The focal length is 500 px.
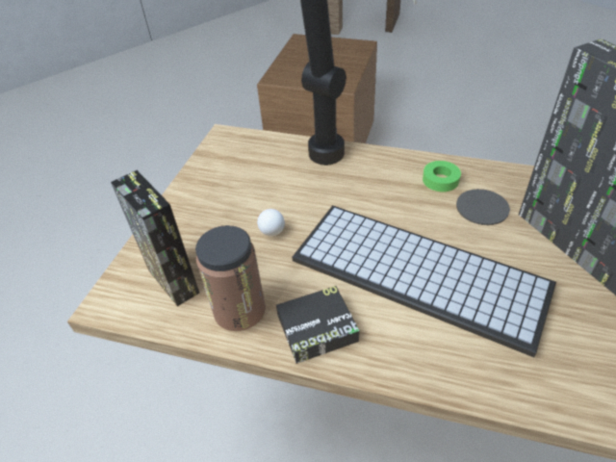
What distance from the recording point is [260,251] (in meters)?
0.78

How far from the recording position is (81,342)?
159.3 centimetres

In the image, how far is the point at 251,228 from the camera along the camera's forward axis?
821mm

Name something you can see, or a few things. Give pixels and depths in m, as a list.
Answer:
- coaster (482, 207): 0.821 m
- box (156, 236): 0.622 m

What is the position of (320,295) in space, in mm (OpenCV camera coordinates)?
(18, 87, 682)

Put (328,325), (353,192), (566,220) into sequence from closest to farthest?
1. (328,325)
2. (566,220)
3. (353,192)

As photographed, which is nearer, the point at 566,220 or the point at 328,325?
the point at 328,325

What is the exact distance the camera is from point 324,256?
750mm

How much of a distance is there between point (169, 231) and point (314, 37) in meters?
0.37

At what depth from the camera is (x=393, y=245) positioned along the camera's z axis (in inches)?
29.68

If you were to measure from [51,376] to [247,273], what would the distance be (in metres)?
1.20

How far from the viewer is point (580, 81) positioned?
2.024 feet

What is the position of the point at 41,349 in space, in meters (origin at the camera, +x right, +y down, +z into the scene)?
(-0.822, 0.368, 1.582)

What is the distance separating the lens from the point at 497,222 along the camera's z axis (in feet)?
2.61

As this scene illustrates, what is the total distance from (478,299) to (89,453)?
115.6 cm

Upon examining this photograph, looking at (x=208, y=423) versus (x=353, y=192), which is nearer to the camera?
(x=353, y=192)

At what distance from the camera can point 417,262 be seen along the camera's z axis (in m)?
0.73

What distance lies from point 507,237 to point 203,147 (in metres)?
0.58
